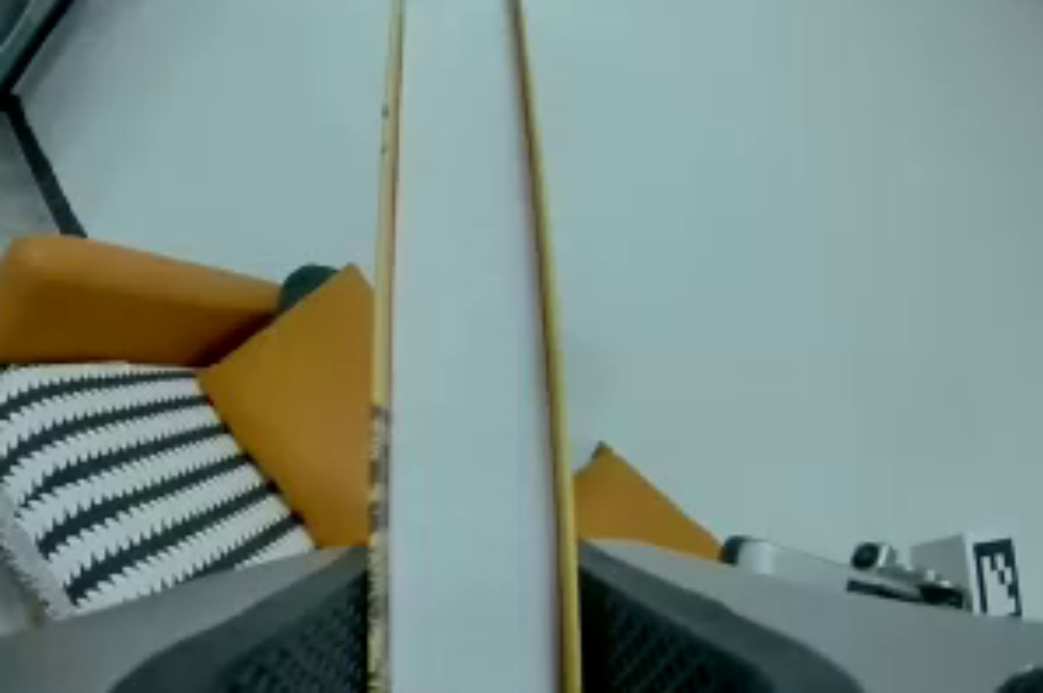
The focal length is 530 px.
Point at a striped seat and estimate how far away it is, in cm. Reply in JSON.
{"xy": [113, 467], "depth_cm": 61.5}
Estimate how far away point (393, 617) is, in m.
0.09
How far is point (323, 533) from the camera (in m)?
0.78
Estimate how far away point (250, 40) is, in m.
1.37
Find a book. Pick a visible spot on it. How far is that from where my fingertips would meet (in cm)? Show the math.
Where the fingertips would meet: pixel (499, 538), depth: about 11.0 cm
Book: pixel (467, 414), depth: about 9.8 cm
Forward = object depth - fingertip depth = 9.8 - 11.0 = -1.2 cm
Right of the fingertips: about -0.7 cm
Down from the fingertips: about -3.1 cm
Straight-line distance = sqrt(forward^2 + right^2 + down^2) = sqrt((-1.2)^2 + (-0.7)^2 + (-3.1)^2) = 3.4 cm
